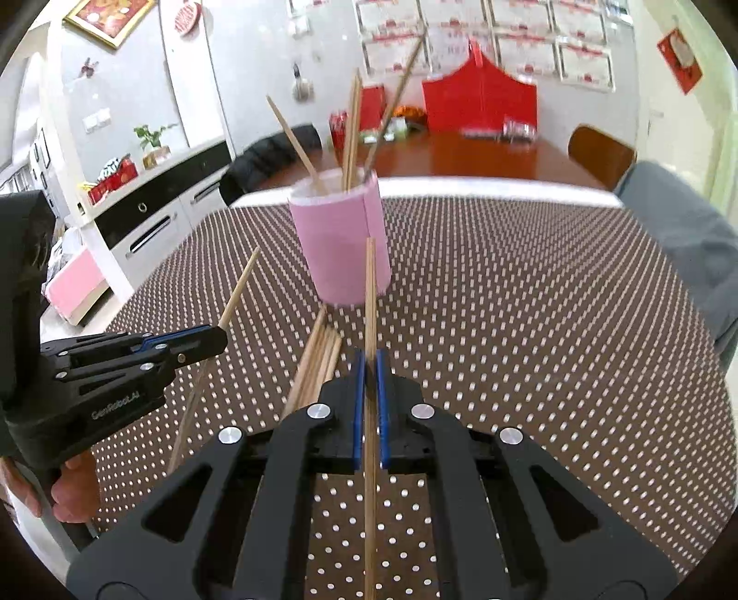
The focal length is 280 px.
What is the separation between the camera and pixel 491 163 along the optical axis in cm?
55.7

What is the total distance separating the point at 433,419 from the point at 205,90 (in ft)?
5.816

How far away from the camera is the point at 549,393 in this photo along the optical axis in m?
0.167

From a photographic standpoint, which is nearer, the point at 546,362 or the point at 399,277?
the point at 546,362

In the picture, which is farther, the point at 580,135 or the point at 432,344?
the point at 580,135

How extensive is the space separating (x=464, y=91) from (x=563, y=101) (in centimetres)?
48.8

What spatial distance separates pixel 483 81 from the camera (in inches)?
28.20

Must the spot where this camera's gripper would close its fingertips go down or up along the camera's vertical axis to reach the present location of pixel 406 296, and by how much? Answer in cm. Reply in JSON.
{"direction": "up", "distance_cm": 2.5}

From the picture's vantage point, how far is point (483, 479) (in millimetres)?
62

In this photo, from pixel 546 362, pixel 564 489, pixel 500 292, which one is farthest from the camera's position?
pixel 500 292

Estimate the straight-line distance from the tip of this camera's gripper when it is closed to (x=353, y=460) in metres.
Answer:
0.065

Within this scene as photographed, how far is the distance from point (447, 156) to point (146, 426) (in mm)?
744

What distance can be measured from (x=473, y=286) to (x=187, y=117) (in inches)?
71.47

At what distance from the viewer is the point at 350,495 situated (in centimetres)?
14.1

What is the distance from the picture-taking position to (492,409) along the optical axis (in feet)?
0.558

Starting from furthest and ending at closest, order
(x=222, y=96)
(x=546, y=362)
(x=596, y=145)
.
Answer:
(x=222, y=96) → (x=596, y=145) → (x=546, y=362)

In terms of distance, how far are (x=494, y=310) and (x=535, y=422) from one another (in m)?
0.109

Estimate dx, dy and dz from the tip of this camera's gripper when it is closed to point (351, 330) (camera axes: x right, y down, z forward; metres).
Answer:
(-0.018, 0.004, 0.120)

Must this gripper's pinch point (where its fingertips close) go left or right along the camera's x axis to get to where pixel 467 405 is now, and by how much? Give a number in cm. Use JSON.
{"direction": "right", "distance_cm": 6.6}

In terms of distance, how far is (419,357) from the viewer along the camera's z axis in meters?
0.217

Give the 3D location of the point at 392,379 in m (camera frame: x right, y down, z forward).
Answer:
(0.008, 0.034, 0.099)

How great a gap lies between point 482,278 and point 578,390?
0.484ft

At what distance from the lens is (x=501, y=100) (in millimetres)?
744

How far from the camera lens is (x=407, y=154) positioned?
2.197 feet

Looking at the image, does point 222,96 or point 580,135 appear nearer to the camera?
point 580,135

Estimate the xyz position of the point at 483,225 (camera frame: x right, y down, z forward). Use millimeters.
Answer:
(147, -76, 348)

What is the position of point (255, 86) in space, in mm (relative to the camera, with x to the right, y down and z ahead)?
(-575, -988, 1081)
